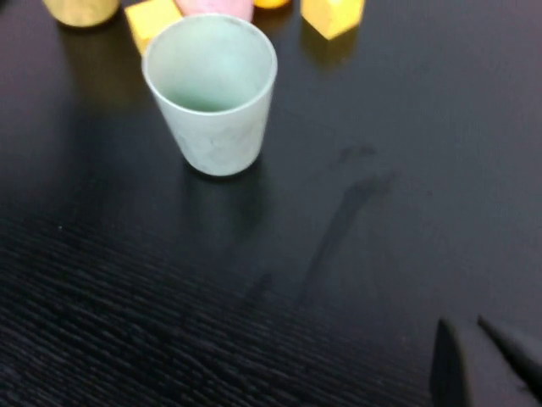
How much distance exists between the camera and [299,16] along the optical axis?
17.72 inches

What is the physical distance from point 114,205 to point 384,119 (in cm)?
21.3

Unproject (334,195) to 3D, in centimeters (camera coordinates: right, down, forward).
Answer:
(5.1, -1.0, 36.8)

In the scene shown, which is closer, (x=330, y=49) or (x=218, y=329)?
(x=218, y=329)

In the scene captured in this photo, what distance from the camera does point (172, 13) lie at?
0.415 meters

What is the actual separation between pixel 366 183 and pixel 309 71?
112mm

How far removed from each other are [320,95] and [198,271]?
6.85 inches

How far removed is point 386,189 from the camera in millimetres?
371

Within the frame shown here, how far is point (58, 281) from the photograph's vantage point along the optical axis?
336 mm

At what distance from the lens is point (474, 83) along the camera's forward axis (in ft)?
1.374

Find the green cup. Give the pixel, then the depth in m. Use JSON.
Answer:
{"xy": [212, 88], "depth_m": 0.369}

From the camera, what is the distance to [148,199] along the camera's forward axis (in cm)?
36.4

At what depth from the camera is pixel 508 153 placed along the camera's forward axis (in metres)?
0.388

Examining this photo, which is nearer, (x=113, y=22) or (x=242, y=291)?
(x=242, y=291)

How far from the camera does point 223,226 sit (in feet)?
1.168

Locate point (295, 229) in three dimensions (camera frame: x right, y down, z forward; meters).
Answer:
(0.022, 0.014, 0.355)

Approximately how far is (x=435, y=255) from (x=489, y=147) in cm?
10.4

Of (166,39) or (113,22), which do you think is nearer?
(166,39)
